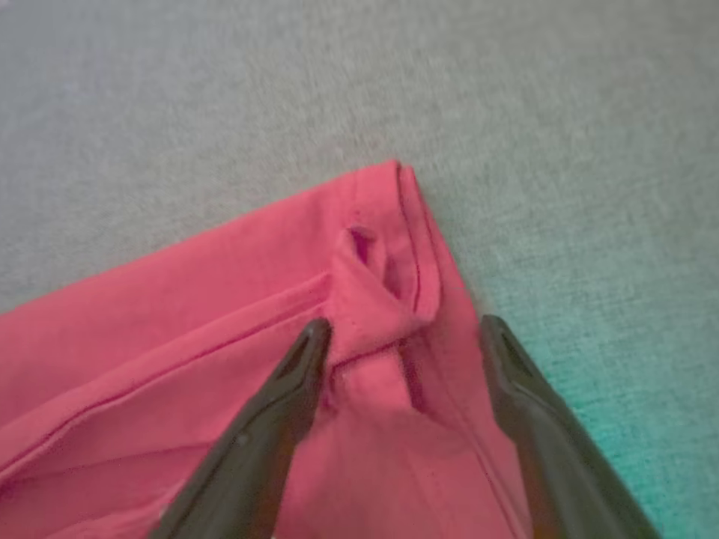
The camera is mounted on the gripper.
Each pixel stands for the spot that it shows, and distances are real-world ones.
The straight-line distance between the spot at (334, 480) and the spot at (692, 83) is 16 centimetres.
The distance from the camera to the spot at (441, 206) is 11 centimetres.
Between the spot at (355, 226) and the spot at (183, 197), the one closer to the camera is the spot at (355, 226).
From the look of it, the spot at (692, 83) is 10 centimetres from the camera.
Measured point to point, the spot at (355, 226) and the spot at (183, 197) are 7 centimetres apart.
The spot at (15, 395) lies at roughly 12 centimetres from the camera.
Looking through the camera, the spot at (627, 293) is about 9 centimetres away.
From the lens, the spot at (334, 480) is about 10 centimetres away.
